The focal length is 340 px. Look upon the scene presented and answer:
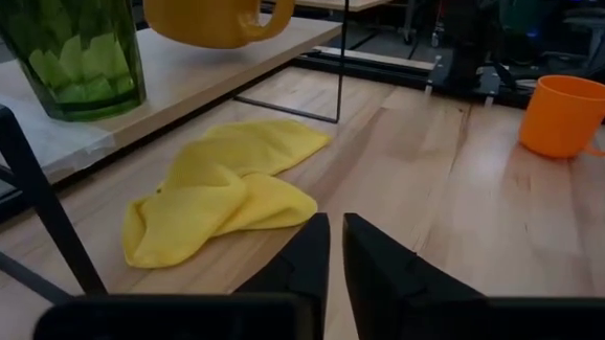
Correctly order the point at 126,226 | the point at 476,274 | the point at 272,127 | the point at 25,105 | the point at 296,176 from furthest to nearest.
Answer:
the point at 272,127 > the point at 296,176 > the point at 126,226 > the point at 476,274 > the point at 25,105

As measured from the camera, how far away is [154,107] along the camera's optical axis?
236mm

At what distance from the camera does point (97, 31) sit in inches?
7.85

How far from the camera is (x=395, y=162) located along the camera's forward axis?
449mm

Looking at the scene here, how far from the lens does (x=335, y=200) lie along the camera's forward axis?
0.384m

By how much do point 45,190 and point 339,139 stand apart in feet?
1.240

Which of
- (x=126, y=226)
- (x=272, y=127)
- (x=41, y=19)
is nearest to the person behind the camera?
(x=41, y=19)

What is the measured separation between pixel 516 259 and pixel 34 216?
1.611 feet

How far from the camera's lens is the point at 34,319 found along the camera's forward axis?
0.264 m

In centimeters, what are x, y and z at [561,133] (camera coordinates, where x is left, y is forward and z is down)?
(-34.2, 43.5, -4.8)

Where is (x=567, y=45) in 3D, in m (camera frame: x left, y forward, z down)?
(-1.853, 2.311, -0.870)

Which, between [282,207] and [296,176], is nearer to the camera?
[282,207]

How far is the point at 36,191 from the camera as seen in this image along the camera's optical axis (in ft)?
0.565

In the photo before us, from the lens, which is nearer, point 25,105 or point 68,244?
point 68,244

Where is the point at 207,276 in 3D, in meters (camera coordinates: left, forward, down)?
(0.083, 0.298, 0.094)

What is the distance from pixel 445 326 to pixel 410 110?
580mm

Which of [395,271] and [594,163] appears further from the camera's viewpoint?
[594,163]

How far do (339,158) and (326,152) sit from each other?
23mm

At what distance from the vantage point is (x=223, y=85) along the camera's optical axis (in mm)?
280

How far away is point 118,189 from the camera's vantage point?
0.399 m

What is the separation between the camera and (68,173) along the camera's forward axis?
0.187 metres

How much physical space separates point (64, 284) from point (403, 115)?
50.3 centimetres

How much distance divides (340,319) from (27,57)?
270 millimetres
